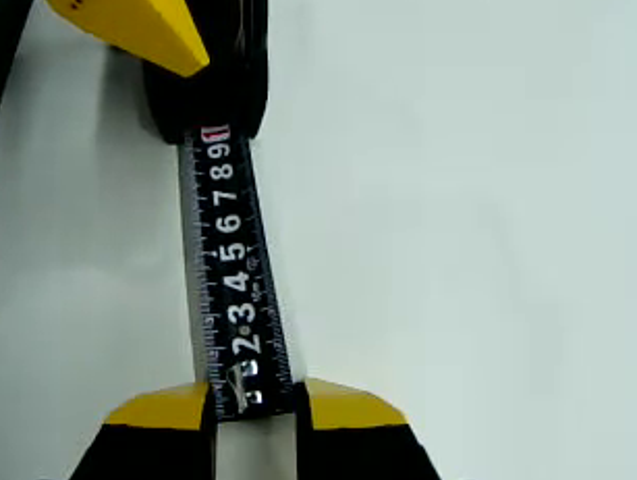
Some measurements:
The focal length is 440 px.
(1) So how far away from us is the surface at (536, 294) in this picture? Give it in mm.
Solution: 154 mm
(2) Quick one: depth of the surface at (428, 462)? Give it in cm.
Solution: 7.7 cm
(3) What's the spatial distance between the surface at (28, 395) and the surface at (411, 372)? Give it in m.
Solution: 0.125 m
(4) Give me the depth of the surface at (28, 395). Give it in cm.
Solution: 11.6 cm
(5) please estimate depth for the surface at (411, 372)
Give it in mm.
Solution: 138 mm
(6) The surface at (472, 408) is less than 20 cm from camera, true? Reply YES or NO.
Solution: YES
